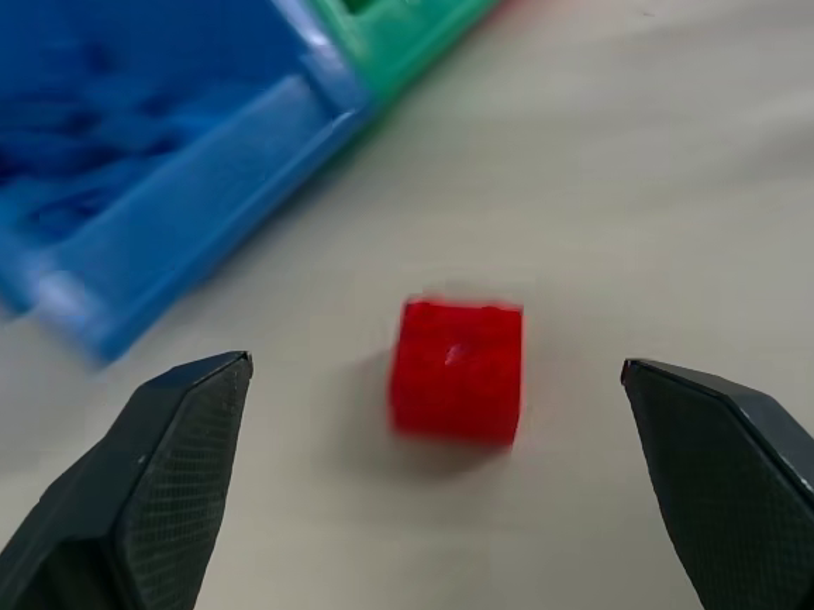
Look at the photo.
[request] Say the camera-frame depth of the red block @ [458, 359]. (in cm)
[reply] About 13.8 centimeters from the camera.
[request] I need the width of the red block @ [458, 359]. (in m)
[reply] 0.032 meters or so.
